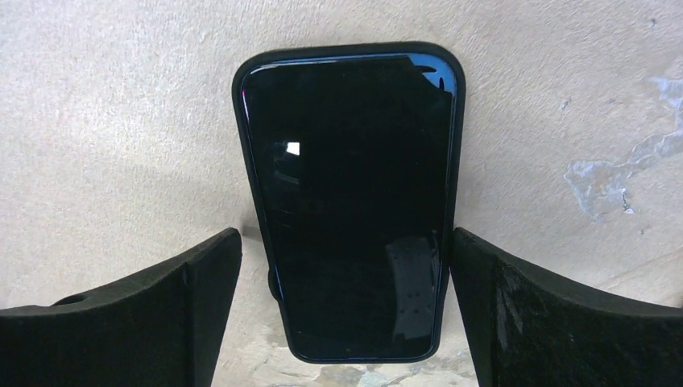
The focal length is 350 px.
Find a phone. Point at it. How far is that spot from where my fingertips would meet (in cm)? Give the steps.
Where the fingertips would meet: pixel (344, 235), depth ≈ 15.0 cm
Phone: pixel (349, 109), depth ≈ 11.9 cm
Ahead = object depth − fingertip depth = 11.9 − 15.0 = -3.1 cm
Right of the fingertips ≈ 0.2 cm
Down from the fingertips ≈ -4.6 cm
Total distance = √(ahead² + right² + down²) = √((-3.1)² + 0.2² + (-4.6)²) = 5.6 cm
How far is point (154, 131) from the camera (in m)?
0.133
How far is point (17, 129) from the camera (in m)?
0.135
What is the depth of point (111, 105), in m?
0.128
